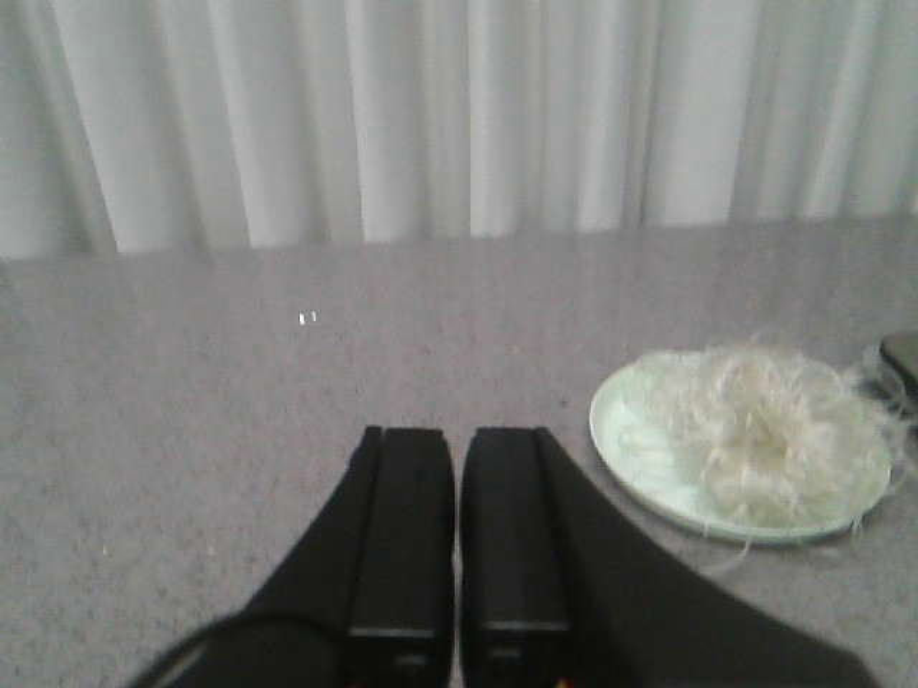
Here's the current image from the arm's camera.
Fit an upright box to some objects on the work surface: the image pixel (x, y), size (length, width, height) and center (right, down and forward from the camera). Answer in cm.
light green plate: [636, 452], [18.1, 8.5, 2.3], [14.0, 7.9, 46.0] cm

